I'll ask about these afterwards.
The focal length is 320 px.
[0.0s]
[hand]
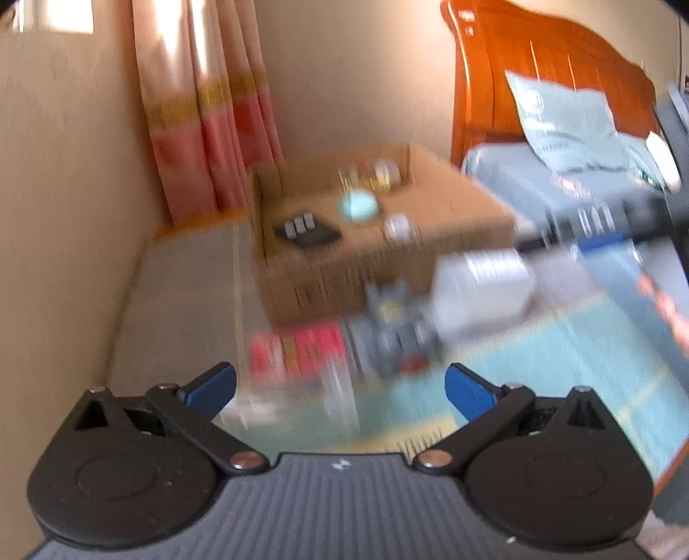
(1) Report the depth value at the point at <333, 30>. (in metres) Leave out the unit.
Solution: 0.807
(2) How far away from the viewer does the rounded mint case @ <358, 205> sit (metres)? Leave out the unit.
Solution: 0.384
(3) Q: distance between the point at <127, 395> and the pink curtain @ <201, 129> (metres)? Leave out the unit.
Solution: 0.438
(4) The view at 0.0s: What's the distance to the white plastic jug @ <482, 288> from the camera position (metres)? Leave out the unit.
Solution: 0.235
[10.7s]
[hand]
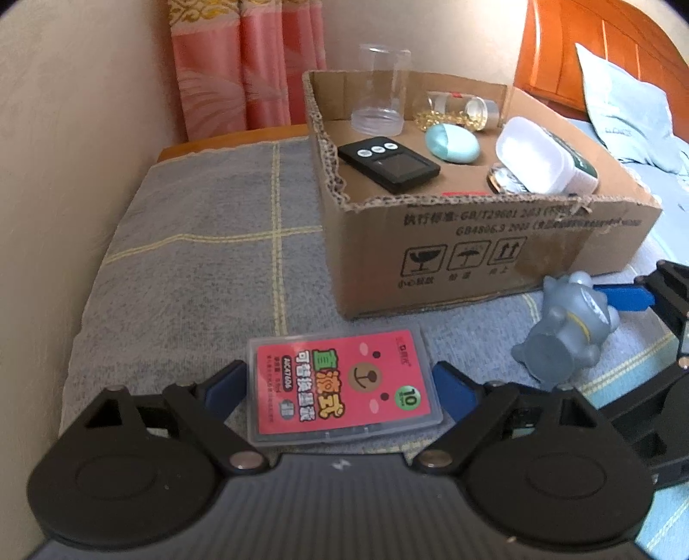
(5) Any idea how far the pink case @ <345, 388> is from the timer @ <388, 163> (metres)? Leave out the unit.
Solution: 0.164
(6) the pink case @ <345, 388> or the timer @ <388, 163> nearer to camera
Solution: pink case
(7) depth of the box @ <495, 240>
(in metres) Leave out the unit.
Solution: 0.139
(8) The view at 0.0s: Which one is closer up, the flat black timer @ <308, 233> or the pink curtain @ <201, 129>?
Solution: flat black timer
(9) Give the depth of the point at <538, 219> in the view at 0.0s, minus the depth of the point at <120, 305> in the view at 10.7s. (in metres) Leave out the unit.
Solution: 0.571
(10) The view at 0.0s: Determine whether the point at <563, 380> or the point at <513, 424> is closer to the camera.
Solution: point at <513, 424>
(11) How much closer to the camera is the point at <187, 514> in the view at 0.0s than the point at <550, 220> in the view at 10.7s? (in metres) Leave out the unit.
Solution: 0.092
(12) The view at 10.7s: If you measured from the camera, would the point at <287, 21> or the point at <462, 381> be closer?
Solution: point at <462, 381>
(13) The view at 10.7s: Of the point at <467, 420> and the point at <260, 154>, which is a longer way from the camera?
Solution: point at <260, 154>
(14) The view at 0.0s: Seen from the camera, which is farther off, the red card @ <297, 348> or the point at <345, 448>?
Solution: red card @ <297, 348>
